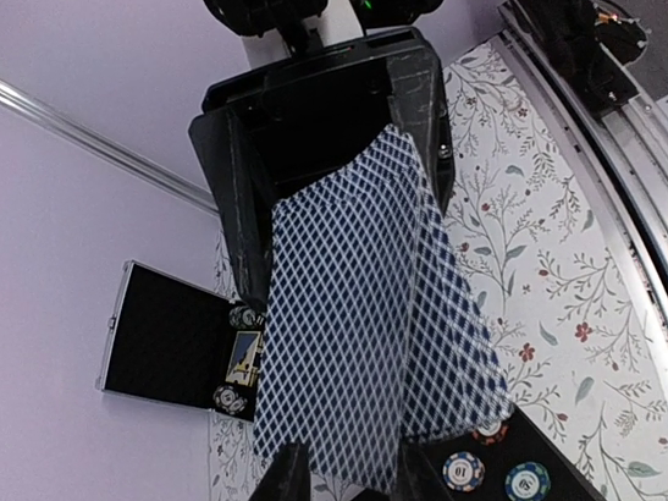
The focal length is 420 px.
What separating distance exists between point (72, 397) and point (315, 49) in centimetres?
63.7

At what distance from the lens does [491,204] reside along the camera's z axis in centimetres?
48.2

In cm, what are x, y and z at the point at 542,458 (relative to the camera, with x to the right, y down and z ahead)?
(19.8, 20.0, 33.0)

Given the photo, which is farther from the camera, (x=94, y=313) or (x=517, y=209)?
(x=94, y=313)

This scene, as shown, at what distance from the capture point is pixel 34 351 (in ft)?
1.722

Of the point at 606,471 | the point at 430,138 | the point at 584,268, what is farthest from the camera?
the point at 584,268

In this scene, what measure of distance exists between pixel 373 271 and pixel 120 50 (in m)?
0.714

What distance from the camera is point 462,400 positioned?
0.087 metres

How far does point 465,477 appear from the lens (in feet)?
1.178

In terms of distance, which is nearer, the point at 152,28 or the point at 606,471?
the point at 606,471

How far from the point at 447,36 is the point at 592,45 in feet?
0.905

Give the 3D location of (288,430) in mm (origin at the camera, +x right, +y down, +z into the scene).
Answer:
(-14, 54, 117)

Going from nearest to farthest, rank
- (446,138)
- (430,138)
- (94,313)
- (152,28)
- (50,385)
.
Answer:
(430,138), (446,138), (50,385), (152,28), (94,313)

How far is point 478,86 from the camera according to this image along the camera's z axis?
0.565m

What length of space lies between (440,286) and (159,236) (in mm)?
811

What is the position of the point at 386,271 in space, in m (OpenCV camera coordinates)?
(0.014, 0.006, 0.114)

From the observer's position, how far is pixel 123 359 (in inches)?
21.68

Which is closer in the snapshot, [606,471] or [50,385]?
[606,471]

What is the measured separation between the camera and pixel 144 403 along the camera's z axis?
0.634m

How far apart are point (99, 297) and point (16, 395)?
0.765 ft

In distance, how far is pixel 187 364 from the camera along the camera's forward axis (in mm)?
638

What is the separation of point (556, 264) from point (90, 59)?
0.787 meters

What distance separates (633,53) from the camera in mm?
395
